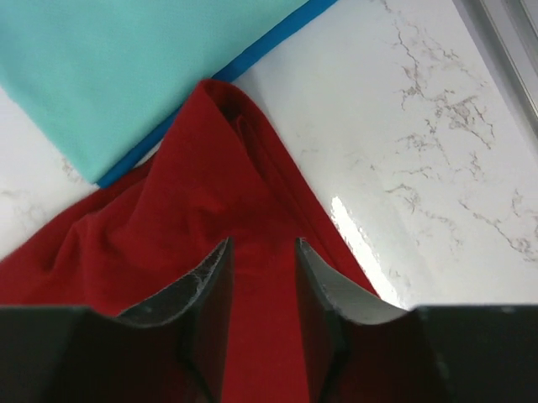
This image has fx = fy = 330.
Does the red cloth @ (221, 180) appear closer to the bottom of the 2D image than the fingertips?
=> no
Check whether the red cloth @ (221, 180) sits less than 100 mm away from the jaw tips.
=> yes
